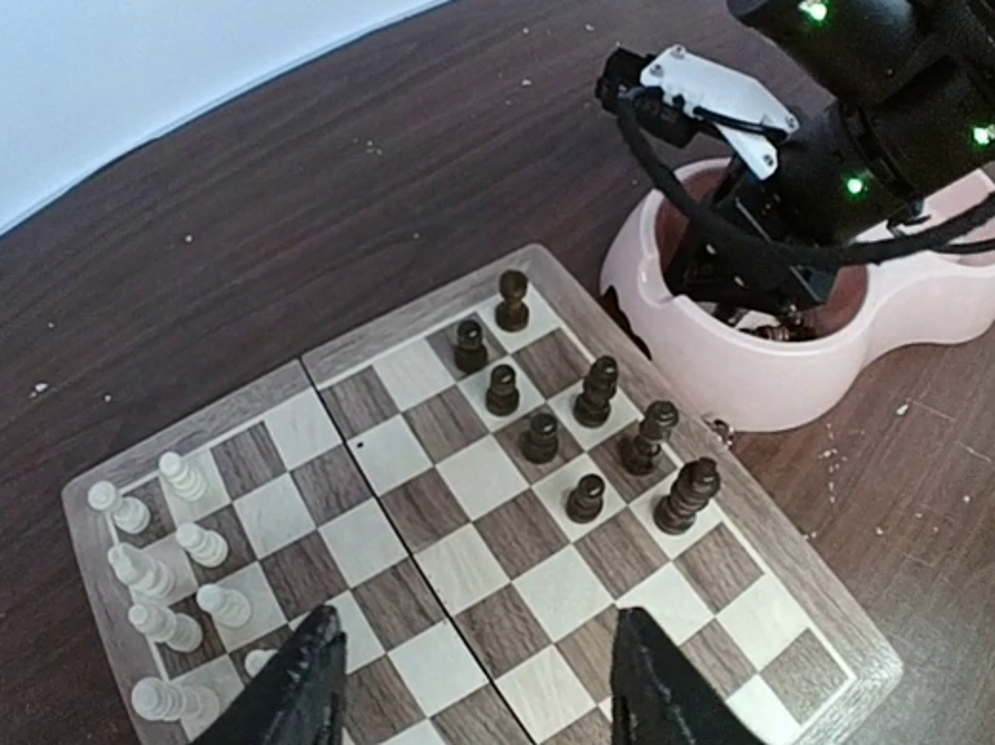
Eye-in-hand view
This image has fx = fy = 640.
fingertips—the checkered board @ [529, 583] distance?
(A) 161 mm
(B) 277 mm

(A) 161 mm

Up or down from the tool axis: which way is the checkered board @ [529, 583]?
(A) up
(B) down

(B) down

